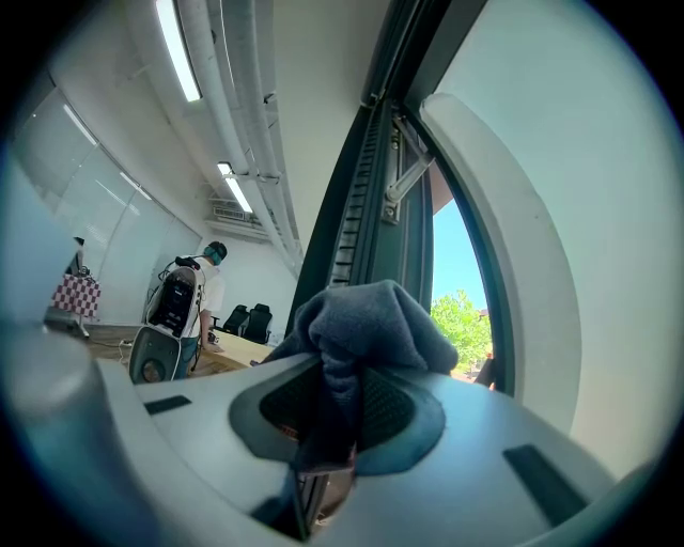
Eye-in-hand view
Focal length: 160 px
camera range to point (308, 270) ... 15 centimeters
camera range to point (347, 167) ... 19 centimeters
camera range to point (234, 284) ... 348 centimeters
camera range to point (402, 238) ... 17 centimeters
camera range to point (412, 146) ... 21 centimeters
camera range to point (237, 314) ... 323 centimeters
